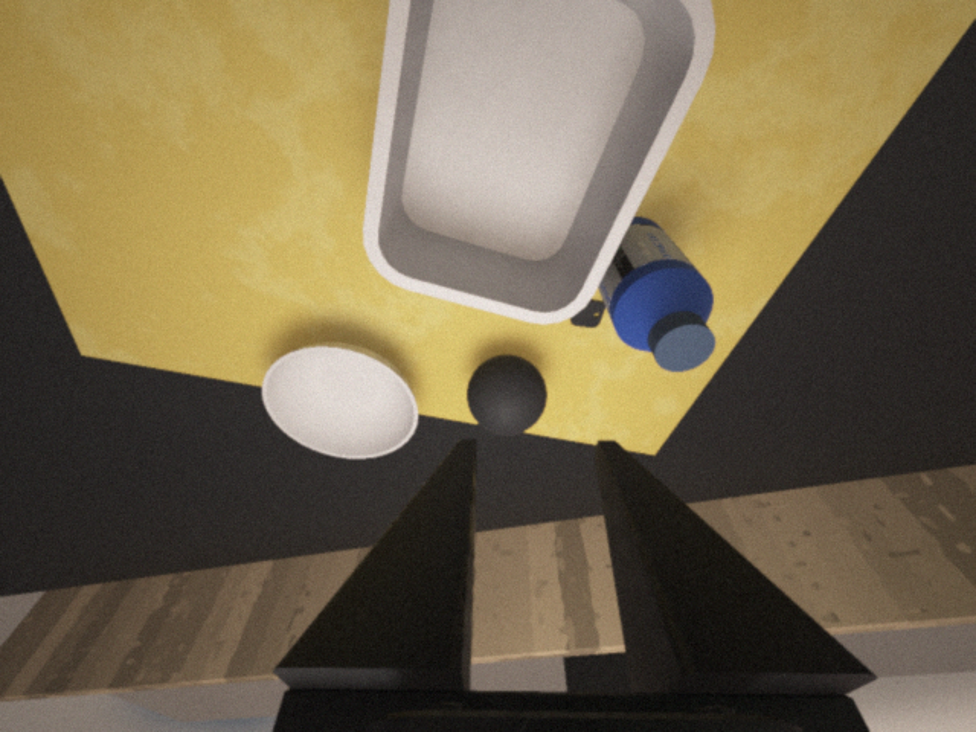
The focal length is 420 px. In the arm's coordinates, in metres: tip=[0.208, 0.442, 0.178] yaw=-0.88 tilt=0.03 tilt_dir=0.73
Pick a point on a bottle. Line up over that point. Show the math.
Bottle: pixel (658, 298)
Going straight down, the gripper lands at: (511, 197)
Gap right in the picture ≈ 0.077 m
Gap up in the picture ≈ -0.025 m
Picture right, in the arm's axes = (cos(yaw), sin(yaw)) = (cos(-0.88), sin(-0.88)) = (0.637, -0.771)
Picture up, in the arm's axes = (-sin(yaw), cos(yaw)) = (0.771, 0.637)
Move = gap right × picture right + gap up × picture up = 0.077 × (0.637, -0.771) + (-0.025) × (0.771, 0.637) = (0.030, -0.075) m
Goal = tip + move = (0.208, 0.442) + (0.030, -0.075) = (0.238, 0.367) m
Distance to move = √(0.030² + (-0.075)²) = 0.081 m
Lined up to begin with (within 0.02 m)? 0.081 ≥ 0.02, so no
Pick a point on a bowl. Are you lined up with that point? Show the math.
Bowl: pixel (340, 400)
Going straight down, the gripper lands at: (511, 197)
Gap right in the picture ≈ -0.154 m
Gap up in the picture ≈ -0.184 m
Picture right, in the arm's axes = (cos(yaw), sin(yaw)) = (cos(-0.88), sin(-0.88)) = (0.637, -0.771)
Picture up, in the arm's axes = (-sin(yaw), cos(yaw)) = (0.771, 0.637)
Move = gap right × picture right + gap up × picture up = -0.154 × (0.637, -0.771) + (-0.184) × (0.771, 0.637) = (-0.240, 0.002) m
Goal = tip + move = (0.208, 0.442) + (-0.240, 0.002) = (-0.032, 0.444) m
Distance to move = √((-0.240)² + 0.002²) = 0.240 m
Lined up (within 0.02 m)? 0.240 ≥ 0.02, so no
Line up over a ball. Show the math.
Ball: pixel (507, 395)
Going straight down, the gripper lands at: (511, 197)
Gap right in the picture ≈ -0.001 m
Gap up in the picture ≈ -0.128 m
Picture right, in the arm's axes = (cos(yaw), sin(yaw)) = (cos(-0.88), sin(-0.88)) = (0.637, -0.771)
Picture up, in the arm's axes = (-sin(yaw), cos(yaw)) = (0.771, 0.637)
Move = gap right × picture right + gap up × picture up = -0.001 × (0.637, -0.771) + (-0.128) × (0.771, 0.637) = (-0.099, -0.081) m
Goal = tip + move = (0.208, 0.442) + (-0.099, -0.081) = (0.109, 0.361) m
Distance to move = √((-0.099)² + (-0.081)²) = 0.128 m
Lined up to begin with (within 0.02 m)? 0.128 ≥ 0.02, so no
